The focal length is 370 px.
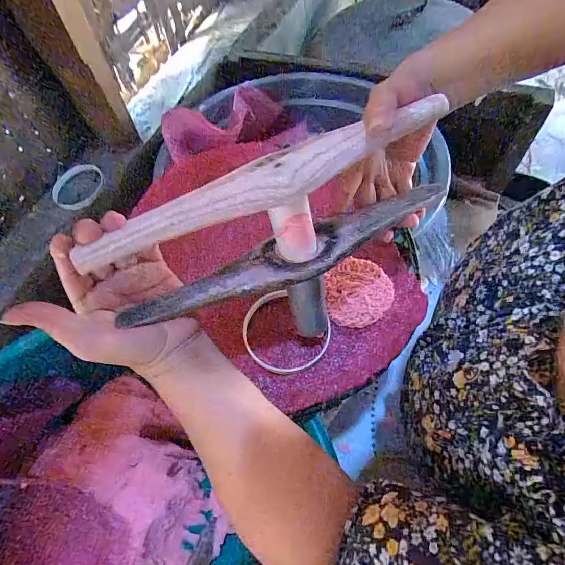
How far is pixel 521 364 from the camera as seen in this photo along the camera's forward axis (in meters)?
0.226

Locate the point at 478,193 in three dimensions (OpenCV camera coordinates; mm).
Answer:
(352, -159, 656)

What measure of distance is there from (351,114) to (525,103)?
264mm

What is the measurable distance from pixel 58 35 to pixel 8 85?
0.104m

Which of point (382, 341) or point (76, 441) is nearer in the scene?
point (382, 341)

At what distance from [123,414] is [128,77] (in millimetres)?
661

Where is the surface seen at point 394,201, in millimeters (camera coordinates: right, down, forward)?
(107, -77, 348)

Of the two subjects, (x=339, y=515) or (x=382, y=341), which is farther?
(x=382, y=341)

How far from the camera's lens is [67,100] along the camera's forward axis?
0.559 metres

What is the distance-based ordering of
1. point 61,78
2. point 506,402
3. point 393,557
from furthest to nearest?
point 61,78 > point 506,402 > point 393,557

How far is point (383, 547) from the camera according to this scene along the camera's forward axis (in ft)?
0.640

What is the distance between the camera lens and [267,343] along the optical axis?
37.6cm

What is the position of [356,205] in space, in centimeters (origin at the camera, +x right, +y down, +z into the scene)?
(6.9, -7.1, 34.1)

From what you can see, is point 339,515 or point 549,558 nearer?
point 549,558

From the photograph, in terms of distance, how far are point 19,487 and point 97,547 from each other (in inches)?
4.01

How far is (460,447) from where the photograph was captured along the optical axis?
0.246 meters

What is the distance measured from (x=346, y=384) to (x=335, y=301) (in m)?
0.087

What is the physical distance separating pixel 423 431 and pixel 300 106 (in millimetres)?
569

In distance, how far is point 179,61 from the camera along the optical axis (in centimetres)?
87.5

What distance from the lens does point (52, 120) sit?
1.857ft

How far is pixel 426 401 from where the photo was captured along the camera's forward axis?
0.942ft

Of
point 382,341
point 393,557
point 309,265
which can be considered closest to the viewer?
point 393,557

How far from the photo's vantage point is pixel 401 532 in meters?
0.197
